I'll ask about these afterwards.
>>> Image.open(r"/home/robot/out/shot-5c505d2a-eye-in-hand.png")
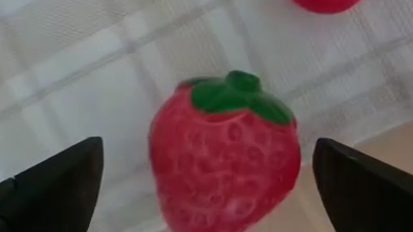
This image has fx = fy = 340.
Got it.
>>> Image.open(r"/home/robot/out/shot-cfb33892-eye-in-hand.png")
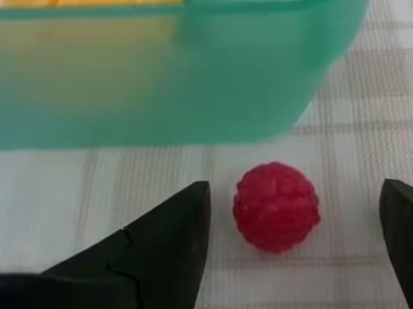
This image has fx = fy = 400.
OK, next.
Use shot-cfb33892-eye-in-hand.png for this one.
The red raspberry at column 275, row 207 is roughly 2.2 centimetres across.
